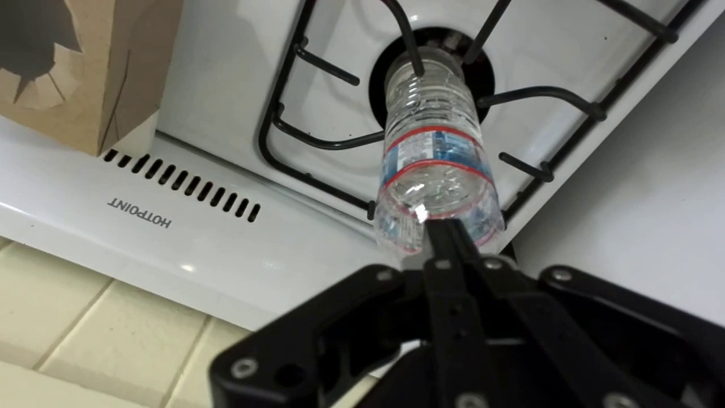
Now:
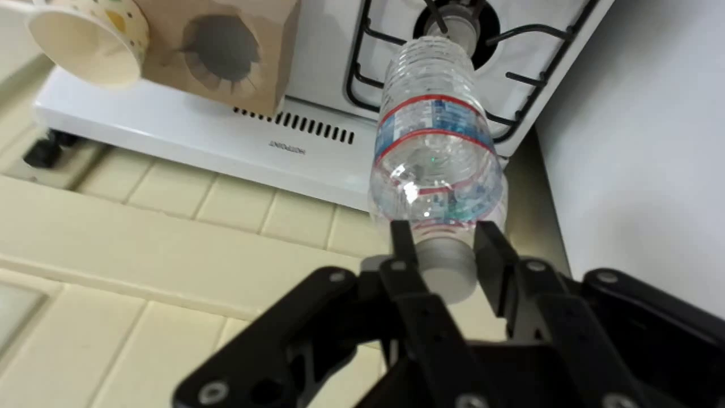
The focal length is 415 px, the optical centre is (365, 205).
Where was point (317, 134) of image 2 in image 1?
[199, 198]
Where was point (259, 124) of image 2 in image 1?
[100, 168]
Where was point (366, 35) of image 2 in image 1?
[299, 61]
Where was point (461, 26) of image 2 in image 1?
[443, 72]
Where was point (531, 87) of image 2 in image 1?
[528, 178]
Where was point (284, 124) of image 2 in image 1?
[146, 176]
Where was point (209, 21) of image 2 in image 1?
out of view
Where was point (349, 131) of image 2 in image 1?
[253, 202]
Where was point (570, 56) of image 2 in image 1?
[590, 144]
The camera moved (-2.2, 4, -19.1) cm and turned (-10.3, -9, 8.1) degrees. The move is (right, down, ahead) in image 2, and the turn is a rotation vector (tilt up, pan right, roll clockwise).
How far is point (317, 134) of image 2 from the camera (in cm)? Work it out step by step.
Same point in image 1: (199, 198)
Lens distortion: small
Corrected for the turn = (199, 198) rotated by (10.3, 9, -8.1) degrees = (264, 143)
Disparity in x = 264 - 317 = -53 px
Pixels from centre = 264 - 365 = -101 px
Depth = (focal length · move right - pixels from centre · move ahead) / disparity = (415 · (-2.2) - (-101) · (-19.1)) / (-53) = (-913 - 1929.1) / (-53) = -2842.1 / (-53) = 53.6 cm
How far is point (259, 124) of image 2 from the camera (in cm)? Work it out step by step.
Same point in image 1: (100, 168)
Lens distortion: small
Corrected for the turn = (100, 168) rotated by (10.3, 9, -8.1) degrees = (172, 129)
Disparity in x = 172 - 259 = -87 px
Pixels from centre = 172 - 365 = -193 px
Depth = (focal length · move right - pixels from centre · move ahead) / disparity = (415 · (-2.2) - (-193) · (-19.1)) / (-87) = (-913 - 3686.3) / (-87) = -4599.3 / (-87) = 52.9 cm
